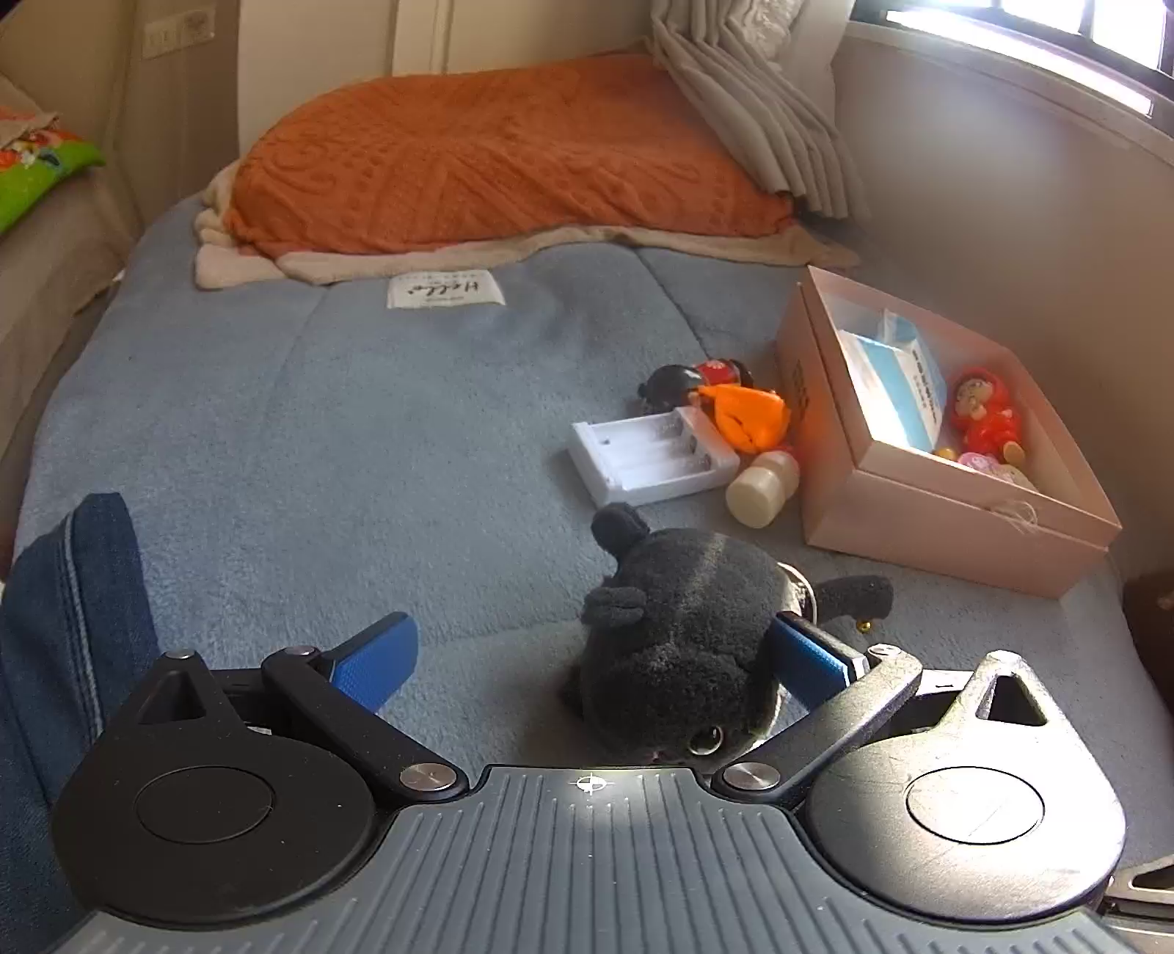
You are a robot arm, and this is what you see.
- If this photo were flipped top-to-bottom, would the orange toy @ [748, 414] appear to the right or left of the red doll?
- Left.
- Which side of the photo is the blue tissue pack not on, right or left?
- Left.
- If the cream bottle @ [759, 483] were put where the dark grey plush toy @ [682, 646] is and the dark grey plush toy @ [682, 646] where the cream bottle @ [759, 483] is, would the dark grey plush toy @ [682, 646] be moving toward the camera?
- No.
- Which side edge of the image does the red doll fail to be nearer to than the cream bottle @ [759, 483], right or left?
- Left.
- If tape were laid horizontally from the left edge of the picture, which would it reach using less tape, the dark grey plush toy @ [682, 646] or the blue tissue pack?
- The dark grey plush toy.
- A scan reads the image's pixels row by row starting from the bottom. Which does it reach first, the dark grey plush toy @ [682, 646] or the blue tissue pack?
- The dark grey plush toy.
